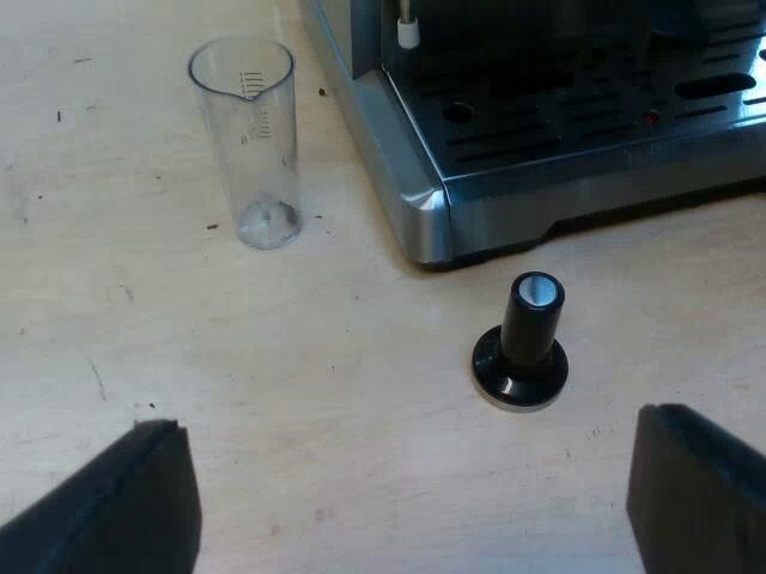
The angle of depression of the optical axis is 50°.
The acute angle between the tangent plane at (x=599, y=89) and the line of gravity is 90°.
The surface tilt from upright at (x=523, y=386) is 62°.
